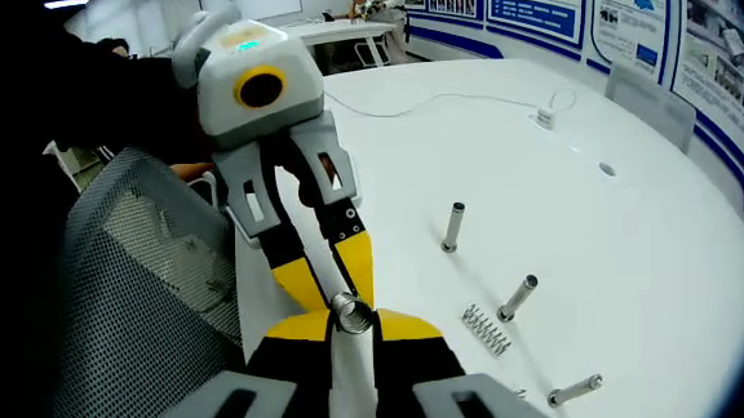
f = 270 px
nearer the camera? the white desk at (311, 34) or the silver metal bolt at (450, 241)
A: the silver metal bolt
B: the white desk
A
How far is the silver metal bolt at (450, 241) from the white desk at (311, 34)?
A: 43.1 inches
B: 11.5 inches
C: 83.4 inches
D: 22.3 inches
C
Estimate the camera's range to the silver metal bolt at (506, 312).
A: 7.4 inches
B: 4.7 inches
A
